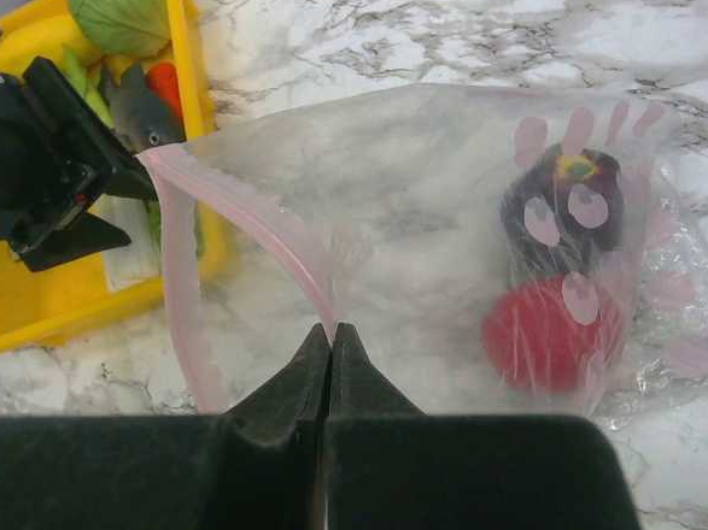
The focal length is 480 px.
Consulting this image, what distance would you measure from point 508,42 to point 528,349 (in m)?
0.262

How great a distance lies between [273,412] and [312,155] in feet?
1.190

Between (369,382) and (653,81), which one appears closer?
(369,382)

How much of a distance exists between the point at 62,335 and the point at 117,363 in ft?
0.188

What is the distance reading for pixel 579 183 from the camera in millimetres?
330

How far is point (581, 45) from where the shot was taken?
38.3 centimetres

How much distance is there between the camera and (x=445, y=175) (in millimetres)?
381

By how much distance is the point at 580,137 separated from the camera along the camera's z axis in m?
0.350

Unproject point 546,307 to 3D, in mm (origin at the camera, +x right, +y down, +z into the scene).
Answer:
(125, 28, 305)

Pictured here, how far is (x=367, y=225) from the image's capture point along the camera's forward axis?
39.0cm

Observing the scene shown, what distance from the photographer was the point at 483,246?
0.359m

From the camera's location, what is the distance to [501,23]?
0.410 metres

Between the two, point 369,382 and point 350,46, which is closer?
point 369,382

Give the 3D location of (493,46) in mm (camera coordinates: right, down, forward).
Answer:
(120, -187, 406)

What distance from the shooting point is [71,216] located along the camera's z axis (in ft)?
1.007

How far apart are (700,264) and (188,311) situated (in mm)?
322

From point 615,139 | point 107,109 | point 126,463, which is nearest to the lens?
point 126,463

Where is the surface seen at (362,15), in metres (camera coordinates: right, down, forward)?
(0.008, -0.239, 0.455)

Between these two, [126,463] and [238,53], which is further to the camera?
[238,53]

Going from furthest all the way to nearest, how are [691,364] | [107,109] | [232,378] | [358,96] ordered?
[107,109] → [358,96] → [232,378] → [691,364]

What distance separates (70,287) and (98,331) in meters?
0.059

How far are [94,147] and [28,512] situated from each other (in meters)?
0.328

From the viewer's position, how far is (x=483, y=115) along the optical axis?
1.262 feet
